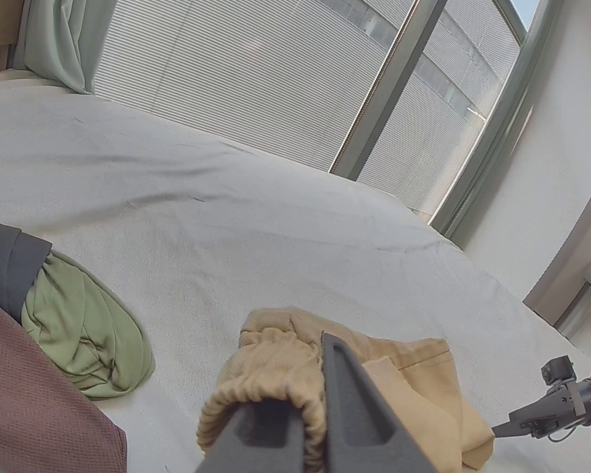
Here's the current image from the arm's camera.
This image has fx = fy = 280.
**Question:** Who's farther from the camera here, pixel (351,11) or pixel (520,89)?
**Answer:** pixel (520,89)

**Question:** What's the depth to pixel (410,332), in cm?
**Answer:** 47.2 cm

**Question:** Range to pixel (212,209), in cm?
**Answer:** 53.6 cm

**Question:** Quick check: how far is pixel (351,11) from pixel (212,209), in cm?
**Answer:** 124.2 cm

**Question:** the depth at pixel (359,180), in cm?
**Answer:** 156.5 cm

**Question:** How far away from the viewer does pixel (117,251) sit, in cm?
**Answer:** 32.7 cm

